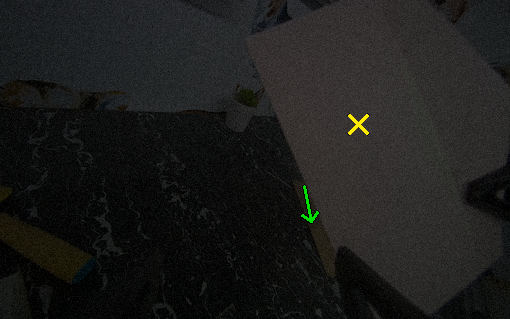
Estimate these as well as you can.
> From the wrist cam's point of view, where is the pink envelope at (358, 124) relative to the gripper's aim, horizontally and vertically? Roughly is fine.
7 cm to the right / 5 cm up.
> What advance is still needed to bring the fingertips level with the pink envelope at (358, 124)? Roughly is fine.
5 cm.
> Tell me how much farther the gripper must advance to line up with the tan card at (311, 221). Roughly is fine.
22 cm.
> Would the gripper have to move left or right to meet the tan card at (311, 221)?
Right.
